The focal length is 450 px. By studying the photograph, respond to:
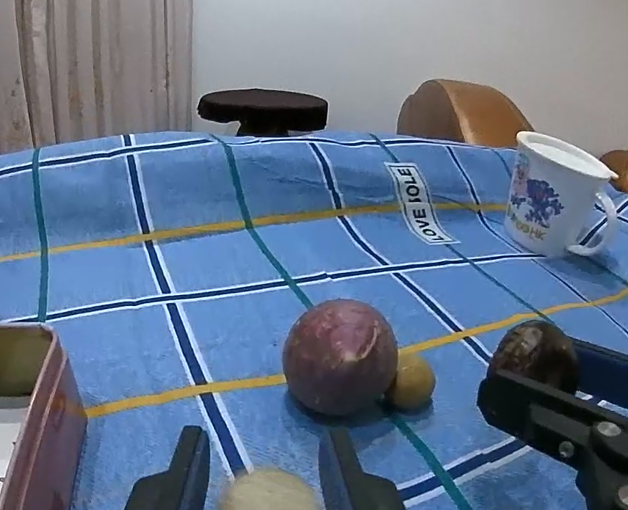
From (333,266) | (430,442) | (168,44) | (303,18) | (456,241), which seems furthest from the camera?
(303,18)

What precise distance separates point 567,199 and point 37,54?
1456 millimetres

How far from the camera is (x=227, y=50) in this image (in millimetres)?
2360

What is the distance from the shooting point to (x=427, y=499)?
0.515ft

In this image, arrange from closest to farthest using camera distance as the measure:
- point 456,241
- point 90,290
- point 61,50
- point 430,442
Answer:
point 430,442
point 90,290
point 456,241
point 61,50

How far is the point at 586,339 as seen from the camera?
270 mm

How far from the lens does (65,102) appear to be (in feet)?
4.494

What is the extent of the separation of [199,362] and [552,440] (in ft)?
0.538

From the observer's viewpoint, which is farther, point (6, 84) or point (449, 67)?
point (449, 67)

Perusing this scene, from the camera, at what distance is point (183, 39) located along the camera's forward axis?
7.115 feet

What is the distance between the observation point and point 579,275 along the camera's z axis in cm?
36.6

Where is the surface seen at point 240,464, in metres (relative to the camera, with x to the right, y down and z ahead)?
(-0.028, 0.082, 0.162)

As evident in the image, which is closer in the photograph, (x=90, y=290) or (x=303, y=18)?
(x=90, y=290)

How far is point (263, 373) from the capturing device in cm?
21.0

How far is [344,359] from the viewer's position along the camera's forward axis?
0.172 m

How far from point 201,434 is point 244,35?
8.525ft

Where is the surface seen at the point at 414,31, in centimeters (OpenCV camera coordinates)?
(59.0, -127.7, 229.3)

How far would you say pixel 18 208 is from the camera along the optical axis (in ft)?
0.947

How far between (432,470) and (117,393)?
0.478 feet

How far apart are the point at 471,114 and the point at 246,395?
133.5cm

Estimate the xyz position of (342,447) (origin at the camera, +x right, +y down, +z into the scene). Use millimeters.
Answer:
(8, 47, 103)

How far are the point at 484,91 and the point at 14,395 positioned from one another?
5.257 feet
